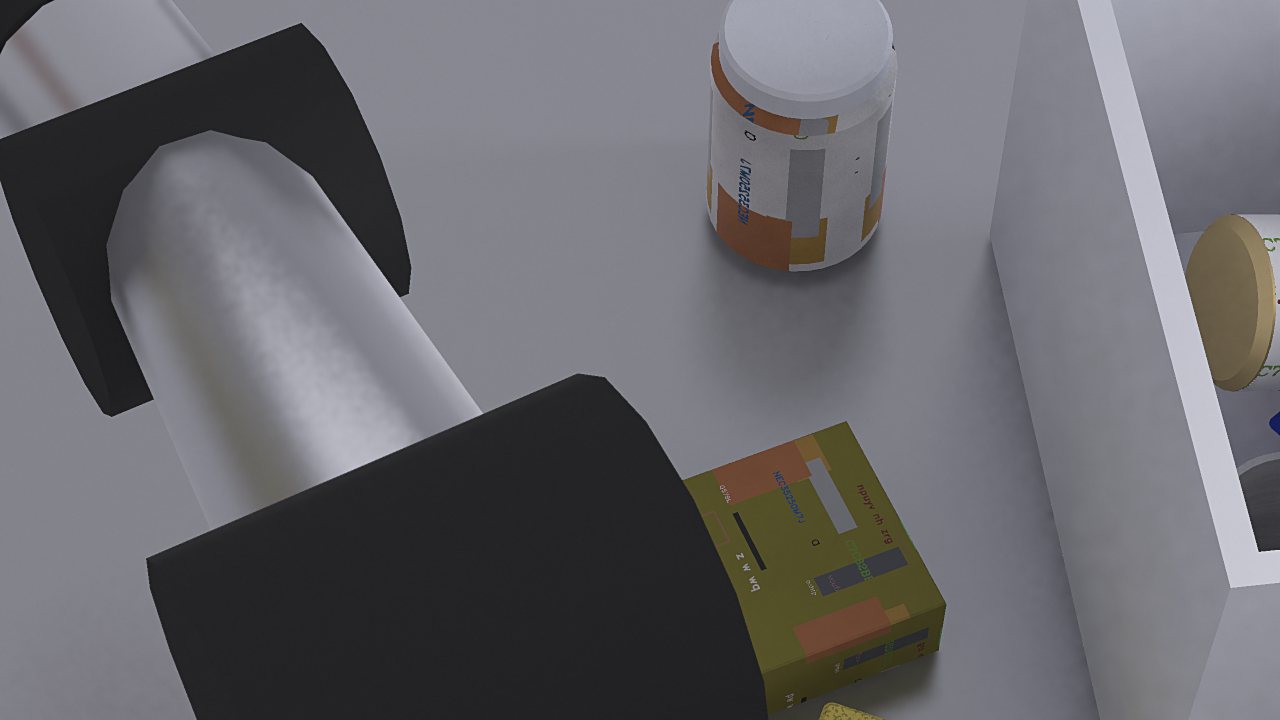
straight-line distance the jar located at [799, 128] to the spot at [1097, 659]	0.24 m
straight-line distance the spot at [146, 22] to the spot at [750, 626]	0.39 m
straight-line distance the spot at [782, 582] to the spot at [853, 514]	0.04 m
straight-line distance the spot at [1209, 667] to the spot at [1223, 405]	0.27 m
